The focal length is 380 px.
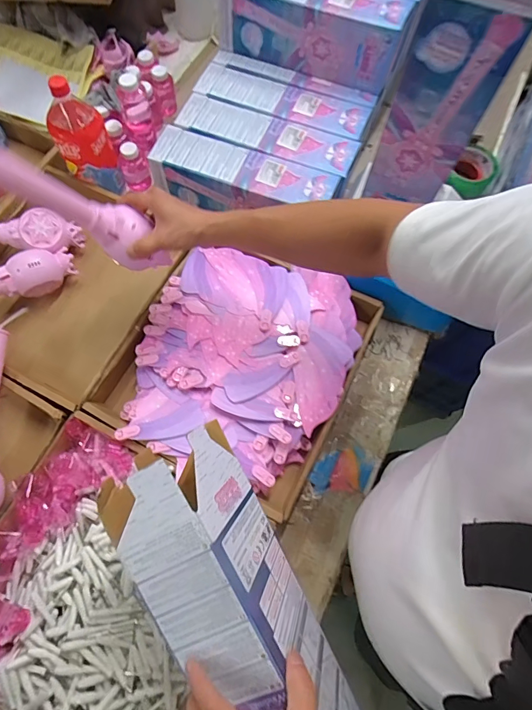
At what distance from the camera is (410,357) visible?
674mm

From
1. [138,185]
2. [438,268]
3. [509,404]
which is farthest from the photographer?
[138,185]

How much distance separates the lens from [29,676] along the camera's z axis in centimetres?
43.8

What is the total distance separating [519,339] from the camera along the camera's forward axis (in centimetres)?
22.7

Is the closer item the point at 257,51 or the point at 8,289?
the point at 8,289

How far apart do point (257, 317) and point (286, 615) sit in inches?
15.87

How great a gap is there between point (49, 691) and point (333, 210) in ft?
2.121

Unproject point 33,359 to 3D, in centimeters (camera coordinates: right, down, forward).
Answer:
(-41.0, 0.7, 62.9)

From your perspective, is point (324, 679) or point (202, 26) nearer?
point (324, 679)

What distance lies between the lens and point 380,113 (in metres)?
0.850

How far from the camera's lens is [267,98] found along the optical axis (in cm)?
73.3

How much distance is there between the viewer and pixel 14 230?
638 millimetres

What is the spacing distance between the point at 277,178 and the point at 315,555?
24.07 inches

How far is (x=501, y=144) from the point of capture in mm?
900

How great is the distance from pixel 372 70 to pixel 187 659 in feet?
3.058

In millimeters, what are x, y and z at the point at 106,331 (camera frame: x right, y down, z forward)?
(-283, -42, 644)

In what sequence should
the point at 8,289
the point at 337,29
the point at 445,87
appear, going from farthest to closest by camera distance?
the point at 337,29
the point at 8,289
the point at 445,87

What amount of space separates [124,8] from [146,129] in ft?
1.208

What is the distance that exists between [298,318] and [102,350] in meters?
0.337

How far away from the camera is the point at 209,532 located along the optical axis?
327 mm

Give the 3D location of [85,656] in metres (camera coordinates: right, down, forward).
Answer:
(-0.221, 0.369, 0.439)

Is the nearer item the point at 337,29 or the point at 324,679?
the point at 324,679

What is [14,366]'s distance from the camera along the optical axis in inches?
24.32
